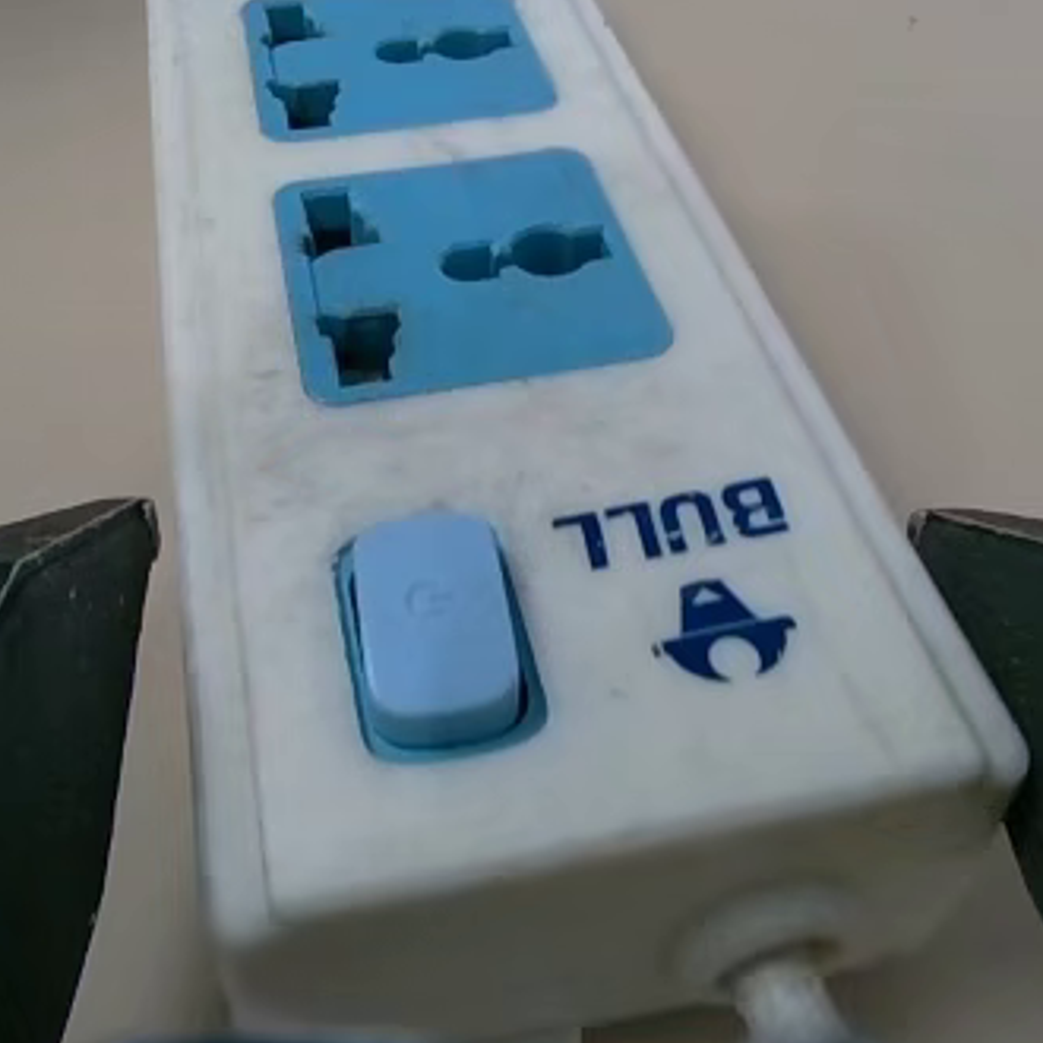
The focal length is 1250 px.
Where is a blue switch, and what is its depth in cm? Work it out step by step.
Position in the image: (428, 602)
Opposite edges: (411, 515), (459, 754)
Size in pixels = sqrt((459 - 411)^2 + (754 - 515)^2) = 244 px
True size: about 1.7 cm
Distance = focal length * true size / size in pixels = 1250 * 1.7 / 244 = 8.7 cm
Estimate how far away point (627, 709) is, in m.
0.081
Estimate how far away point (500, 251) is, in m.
0.114
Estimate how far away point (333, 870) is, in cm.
7.4
